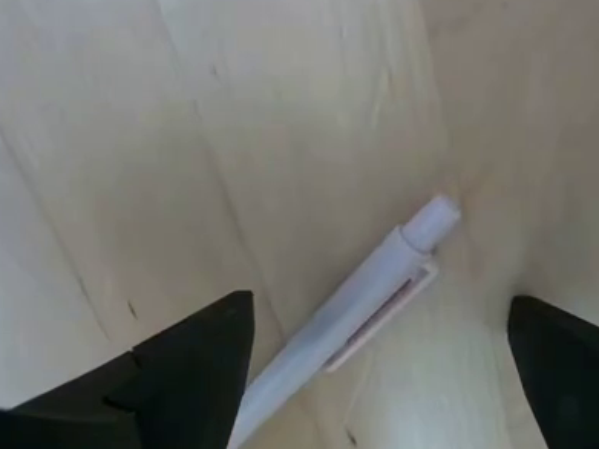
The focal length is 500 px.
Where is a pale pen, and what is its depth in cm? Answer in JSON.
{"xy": [366, 313], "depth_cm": 10.6}
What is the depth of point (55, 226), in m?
0.111
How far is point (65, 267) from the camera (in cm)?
11.6
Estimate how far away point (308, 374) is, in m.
0.115
